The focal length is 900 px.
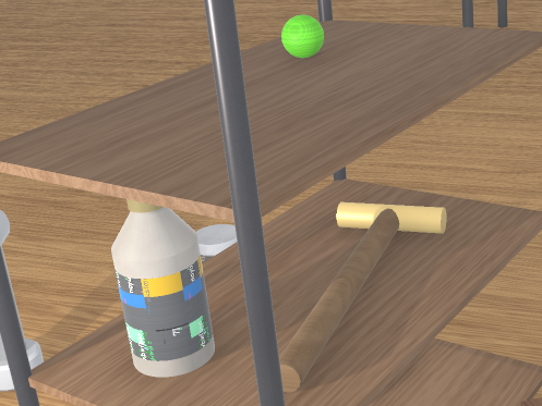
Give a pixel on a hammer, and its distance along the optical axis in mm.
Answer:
(352, 277), 792 mm

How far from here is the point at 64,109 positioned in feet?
7.400

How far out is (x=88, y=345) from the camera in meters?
0.784

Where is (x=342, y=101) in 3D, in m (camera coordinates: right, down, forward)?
(0.056, -0.079, 0.704)

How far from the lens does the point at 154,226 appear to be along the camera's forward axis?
0.690m

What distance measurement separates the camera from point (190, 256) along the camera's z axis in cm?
70.0

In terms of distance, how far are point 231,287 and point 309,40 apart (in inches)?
9.46

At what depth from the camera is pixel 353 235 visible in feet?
3.035

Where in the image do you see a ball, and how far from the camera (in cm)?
(302, 36), 82.5 cm

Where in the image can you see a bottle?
(163,292)

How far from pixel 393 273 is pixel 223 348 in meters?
0.184

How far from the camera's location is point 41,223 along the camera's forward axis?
1585mm

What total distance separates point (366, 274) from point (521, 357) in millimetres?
323

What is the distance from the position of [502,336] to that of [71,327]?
566 mm

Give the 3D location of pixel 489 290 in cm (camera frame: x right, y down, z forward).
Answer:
(29.1, 11.7, 118.9)

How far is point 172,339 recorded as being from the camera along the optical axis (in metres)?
0.711

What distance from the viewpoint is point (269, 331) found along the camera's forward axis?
544 mm
